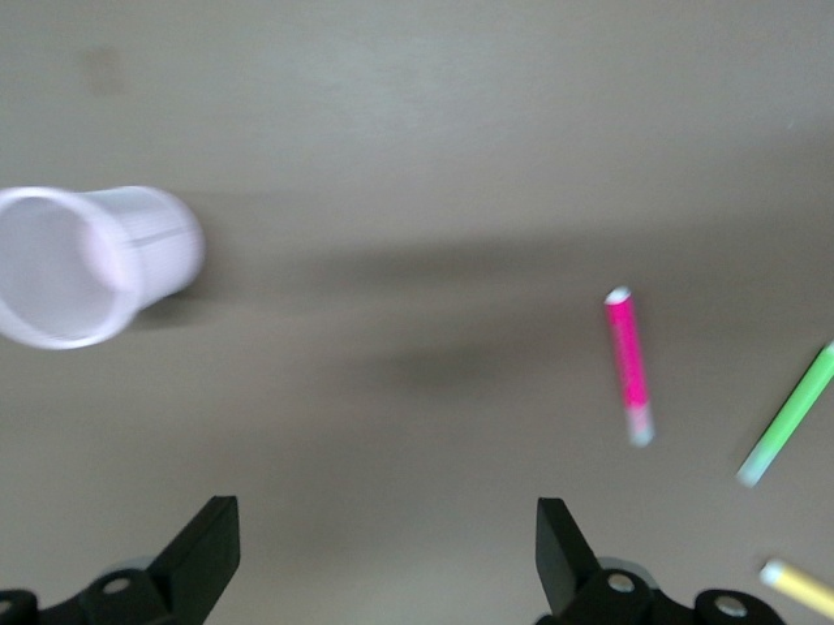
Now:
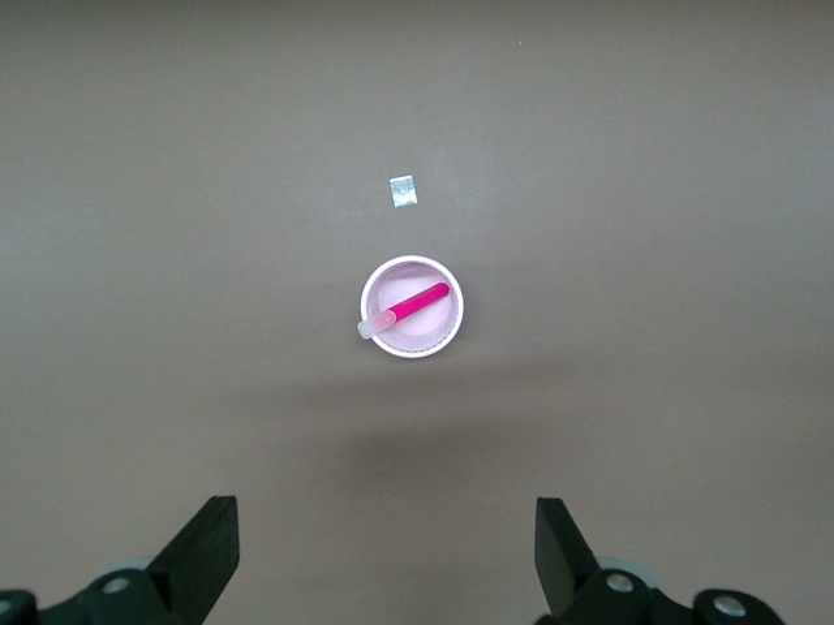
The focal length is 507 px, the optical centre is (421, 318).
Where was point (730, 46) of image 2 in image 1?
out of view
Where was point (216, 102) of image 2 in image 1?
out of view
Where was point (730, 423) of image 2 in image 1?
[599, 418]
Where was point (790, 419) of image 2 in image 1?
[678, 412]
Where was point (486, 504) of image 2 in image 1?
[283, 512]
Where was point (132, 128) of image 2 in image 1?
out of view
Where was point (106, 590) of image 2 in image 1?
on the gripper
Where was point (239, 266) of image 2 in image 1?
out of view
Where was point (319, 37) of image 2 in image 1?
out of view
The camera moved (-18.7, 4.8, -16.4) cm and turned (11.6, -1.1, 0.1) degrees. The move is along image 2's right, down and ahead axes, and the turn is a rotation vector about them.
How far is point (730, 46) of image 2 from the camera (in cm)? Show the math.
Same point in image 1: out of view, so can't triangulate
Depth ≈ 50.4 cm
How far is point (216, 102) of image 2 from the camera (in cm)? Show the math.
Same point in image 1: out of view, so can't triangulate
Depth ≈ 50.6 cm
